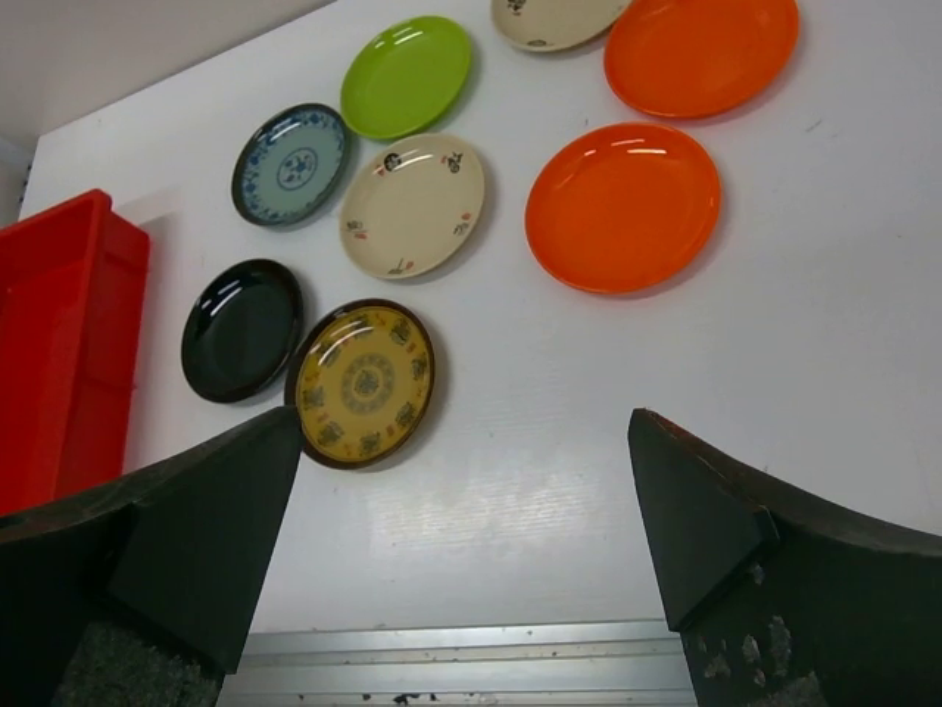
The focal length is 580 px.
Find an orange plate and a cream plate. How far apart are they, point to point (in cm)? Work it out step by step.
Orange plate: at (623, 206), depth ≈ 46.4 cm
Cream plate: at (414, 205), depth ≈ 54.9 cm
Offset in the image plane ≈ 18.0 cm
Depth offset = 54.9 - 46.4 = 8.5 cm
Total distance = √(offset in the image plane² + depth offset²) = √(18.0² + 8.5²) = 19.9 cm
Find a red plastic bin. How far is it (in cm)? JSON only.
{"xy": [69, 236], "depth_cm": 67.3}
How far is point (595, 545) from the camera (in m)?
0.398
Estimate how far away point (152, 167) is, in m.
0.729
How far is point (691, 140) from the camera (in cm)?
44.9
